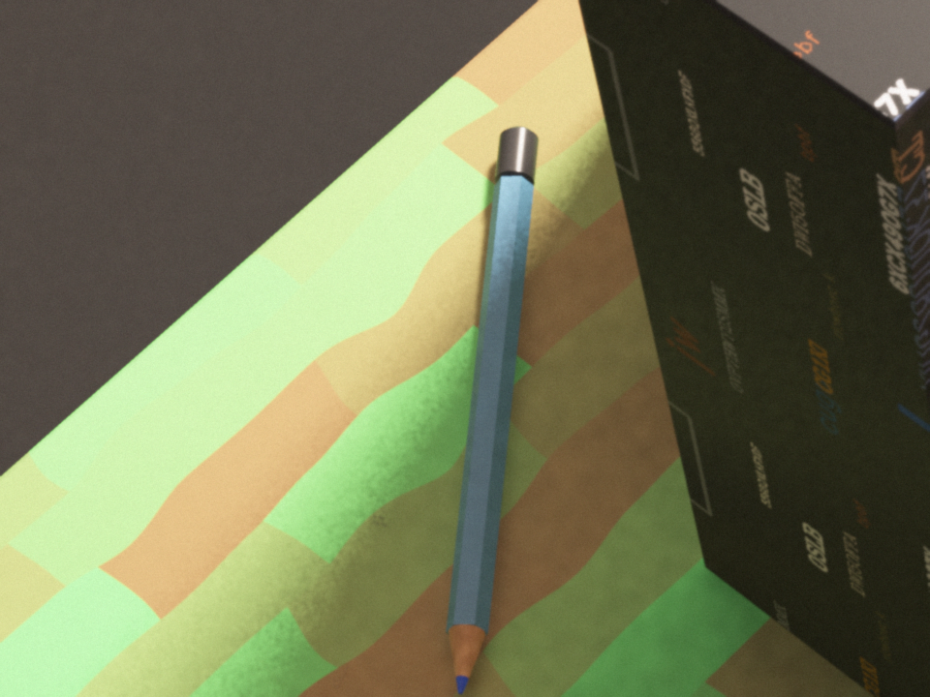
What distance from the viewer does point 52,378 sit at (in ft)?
5.323

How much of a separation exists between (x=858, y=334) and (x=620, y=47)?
0.183 feet

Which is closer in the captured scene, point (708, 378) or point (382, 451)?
point (708, 378)

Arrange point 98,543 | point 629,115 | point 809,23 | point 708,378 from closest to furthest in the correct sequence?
point 809,23 → point 629,115 → point 708,378 → point 98,543

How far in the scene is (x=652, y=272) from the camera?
0.631m

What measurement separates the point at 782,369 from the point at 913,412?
33 mm

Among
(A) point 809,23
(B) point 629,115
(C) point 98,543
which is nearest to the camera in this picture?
(A) point 809,23

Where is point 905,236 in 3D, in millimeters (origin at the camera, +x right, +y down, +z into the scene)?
(61, -16, 547)

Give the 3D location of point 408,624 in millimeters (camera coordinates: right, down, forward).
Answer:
(-10, 51, 723)

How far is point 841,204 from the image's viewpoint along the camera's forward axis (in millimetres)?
556

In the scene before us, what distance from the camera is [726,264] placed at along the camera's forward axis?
0.605 meters

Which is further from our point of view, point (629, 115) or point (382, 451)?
point (382, 451)

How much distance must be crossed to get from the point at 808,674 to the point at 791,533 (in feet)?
0.144

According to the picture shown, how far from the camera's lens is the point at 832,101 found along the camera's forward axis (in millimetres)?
533

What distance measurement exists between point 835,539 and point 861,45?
0.472ft

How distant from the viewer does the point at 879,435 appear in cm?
60.8

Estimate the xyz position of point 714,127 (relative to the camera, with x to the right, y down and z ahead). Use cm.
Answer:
(3.6, -3.2, 57.0)

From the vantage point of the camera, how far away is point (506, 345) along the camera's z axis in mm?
743

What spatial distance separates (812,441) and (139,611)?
6.23 inches

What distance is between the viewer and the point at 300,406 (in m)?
0.752

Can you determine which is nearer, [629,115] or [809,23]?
[809,23]

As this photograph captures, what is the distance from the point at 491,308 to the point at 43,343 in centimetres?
90.3

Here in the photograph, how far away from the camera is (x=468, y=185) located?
77.3 cm
